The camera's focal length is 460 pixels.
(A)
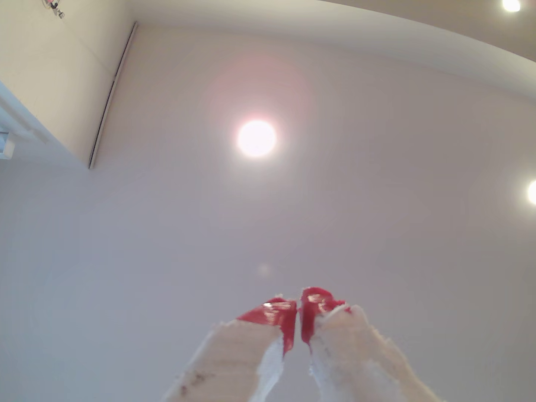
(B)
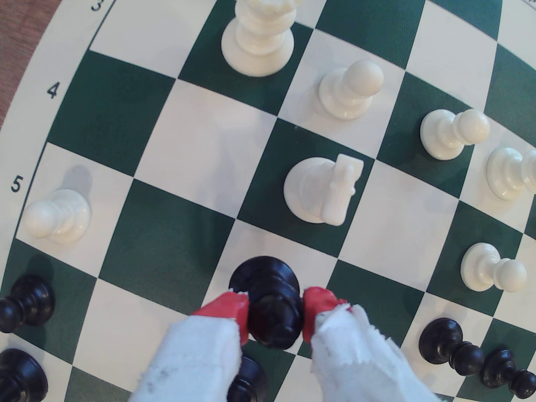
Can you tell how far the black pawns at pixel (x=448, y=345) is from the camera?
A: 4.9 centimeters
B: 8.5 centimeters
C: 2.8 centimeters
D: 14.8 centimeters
D
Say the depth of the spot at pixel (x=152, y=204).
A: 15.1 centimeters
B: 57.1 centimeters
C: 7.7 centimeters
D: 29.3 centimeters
A
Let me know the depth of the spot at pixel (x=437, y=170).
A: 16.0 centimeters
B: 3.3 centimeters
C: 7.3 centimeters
A
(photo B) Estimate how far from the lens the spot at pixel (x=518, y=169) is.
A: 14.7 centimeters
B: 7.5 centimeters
A
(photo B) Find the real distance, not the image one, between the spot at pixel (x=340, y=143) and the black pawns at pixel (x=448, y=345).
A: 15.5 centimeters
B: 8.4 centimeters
B
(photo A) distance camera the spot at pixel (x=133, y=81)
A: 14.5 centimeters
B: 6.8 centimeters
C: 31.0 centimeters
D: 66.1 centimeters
D
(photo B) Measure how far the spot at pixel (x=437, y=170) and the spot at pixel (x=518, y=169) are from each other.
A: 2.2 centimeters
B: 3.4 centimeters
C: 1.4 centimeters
B
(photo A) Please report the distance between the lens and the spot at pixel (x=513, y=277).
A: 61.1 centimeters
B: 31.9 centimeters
A
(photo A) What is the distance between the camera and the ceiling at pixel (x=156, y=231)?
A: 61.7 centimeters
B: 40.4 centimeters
A
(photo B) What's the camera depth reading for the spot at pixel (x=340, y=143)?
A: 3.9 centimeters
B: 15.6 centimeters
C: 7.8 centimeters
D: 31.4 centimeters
B
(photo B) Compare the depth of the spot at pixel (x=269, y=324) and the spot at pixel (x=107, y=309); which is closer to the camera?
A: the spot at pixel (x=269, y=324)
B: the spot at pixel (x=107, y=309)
A
